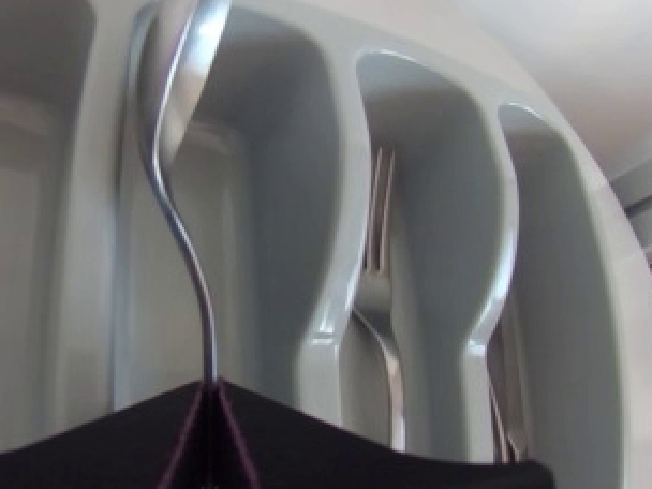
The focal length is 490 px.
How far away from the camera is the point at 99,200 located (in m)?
0.086

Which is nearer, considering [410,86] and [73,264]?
[73,264]

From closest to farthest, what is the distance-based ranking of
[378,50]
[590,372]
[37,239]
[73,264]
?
[73,264] < [37,239] < [378,50] < [590,372]

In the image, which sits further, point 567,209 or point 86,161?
point 567,209

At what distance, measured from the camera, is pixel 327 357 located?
13.3 cm

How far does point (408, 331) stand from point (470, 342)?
0.024m

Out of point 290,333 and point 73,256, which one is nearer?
point 73,256

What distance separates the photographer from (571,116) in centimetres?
65.0

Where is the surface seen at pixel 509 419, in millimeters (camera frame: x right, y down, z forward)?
(81, 72, 189)

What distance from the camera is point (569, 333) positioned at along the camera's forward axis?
19.0cm

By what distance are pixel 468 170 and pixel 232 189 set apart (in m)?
0.084

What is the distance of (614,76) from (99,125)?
0.682m

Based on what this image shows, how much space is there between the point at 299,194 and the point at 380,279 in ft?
0.175

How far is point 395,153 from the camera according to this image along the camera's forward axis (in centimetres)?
18.7

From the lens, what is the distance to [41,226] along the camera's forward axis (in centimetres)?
12.6

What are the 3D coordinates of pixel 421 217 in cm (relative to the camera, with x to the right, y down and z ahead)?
(3.6, -1.0, 18.3)

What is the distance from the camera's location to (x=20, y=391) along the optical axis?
10.8cm

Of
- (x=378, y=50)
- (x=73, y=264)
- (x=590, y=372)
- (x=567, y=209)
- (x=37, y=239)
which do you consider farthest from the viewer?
(x=567, y=209)

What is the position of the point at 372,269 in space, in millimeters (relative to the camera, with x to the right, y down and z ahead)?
(17, 9, 175)

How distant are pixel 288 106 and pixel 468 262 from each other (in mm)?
81

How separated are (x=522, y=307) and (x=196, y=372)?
148mm

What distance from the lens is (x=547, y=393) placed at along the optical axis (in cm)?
19.1

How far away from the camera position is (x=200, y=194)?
157mm
